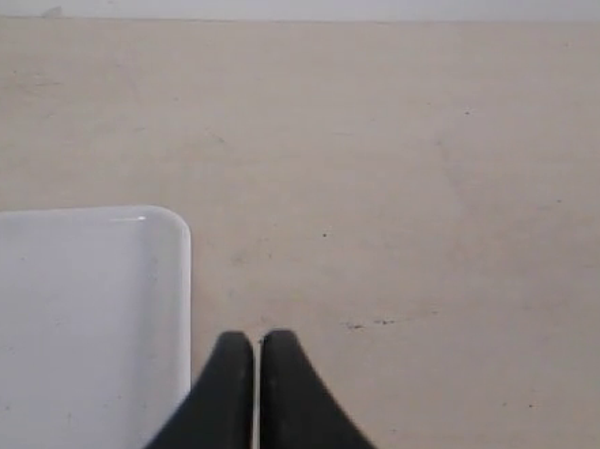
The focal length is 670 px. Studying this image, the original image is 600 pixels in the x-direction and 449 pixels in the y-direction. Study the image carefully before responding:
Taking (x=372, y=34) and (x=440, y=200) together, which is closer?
(x=440, y=200)

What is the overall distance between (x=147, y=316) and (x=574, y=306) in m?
0.222

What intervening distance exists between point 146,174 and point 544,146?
28.0 centimetres

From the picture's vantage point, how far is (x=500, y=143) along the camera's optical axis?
1.591ft

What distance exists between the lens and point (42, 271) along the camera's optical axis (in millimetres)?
368

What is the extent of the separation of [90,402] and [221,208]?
5.95 inches

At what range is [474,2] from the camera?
63.1cm

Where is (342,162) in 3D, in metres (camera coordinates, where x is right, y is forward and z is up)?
(0.029, 0.461, 0.043)

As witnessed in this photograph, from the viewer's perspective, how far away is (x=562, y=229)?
0.412 metres

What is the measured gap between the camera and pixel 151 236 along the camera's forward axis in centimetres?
39.5

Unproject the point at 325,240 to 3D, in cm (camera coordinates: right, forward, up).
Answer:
(1.5, 39.8, -0.9)

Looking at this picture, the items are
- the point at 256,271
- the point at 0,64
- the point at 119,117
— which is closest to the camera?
the point at 256,271

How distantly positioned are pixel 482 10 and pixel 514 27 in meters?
0.037

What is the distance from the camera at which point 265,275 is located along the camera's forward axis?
0.373 m

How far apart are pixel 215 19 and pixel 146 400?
1.427 feet

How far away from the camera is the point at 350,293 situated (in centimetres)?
36.5

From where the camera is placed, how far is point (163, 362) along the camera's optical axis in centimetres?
32.4

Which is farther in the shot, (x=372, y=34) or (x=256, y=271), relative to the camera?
(x=372, y=34)

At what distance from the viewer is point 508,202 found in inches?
17.02

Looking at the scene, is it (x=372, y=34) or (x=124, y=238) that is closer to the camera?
(x=124, y=238)

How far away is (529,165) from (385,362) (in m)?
0.207

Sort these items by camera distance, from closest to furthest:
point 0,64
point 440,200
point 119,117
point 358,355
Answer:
point 358,355
point 440,200
point 119,117
point 0,64

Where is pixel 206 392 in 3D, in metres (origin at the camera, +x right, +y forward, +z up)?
(-0.013, 0.092, -0.023)
